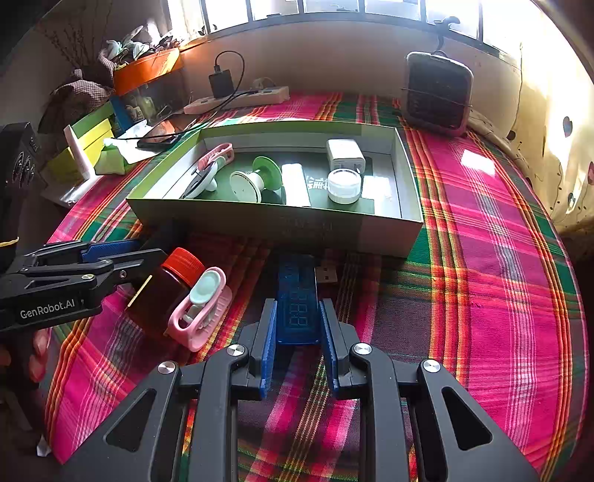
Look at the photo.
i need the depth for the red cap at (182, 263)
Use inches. 5.1 inches.
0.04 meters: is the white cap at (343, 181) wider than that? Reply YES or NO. NO.
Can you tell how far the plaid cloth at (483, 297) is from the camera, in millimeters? 118 millimeters.
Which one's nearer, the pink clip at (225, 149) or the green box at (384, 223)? The green box.
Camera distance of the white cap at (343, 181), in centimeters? 17.4 centimeters.
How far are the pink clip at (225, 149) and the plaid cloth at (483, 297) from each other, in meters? 0.281 meters.
